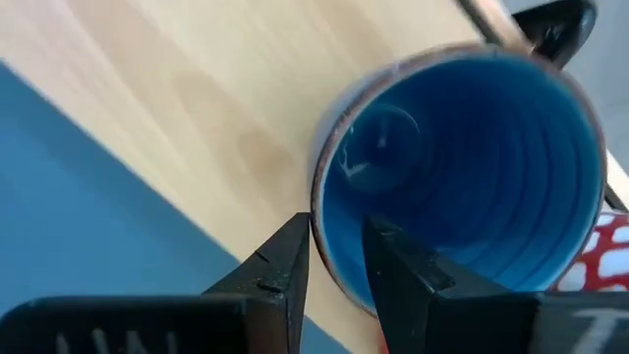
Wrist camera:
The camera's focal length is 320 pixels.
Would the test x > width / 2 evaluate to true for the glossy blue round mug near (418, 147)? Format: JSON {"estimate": "yes"}
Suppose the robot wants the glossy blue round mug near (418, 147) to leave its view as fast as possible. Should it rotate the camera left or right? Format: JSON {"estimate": "left"}
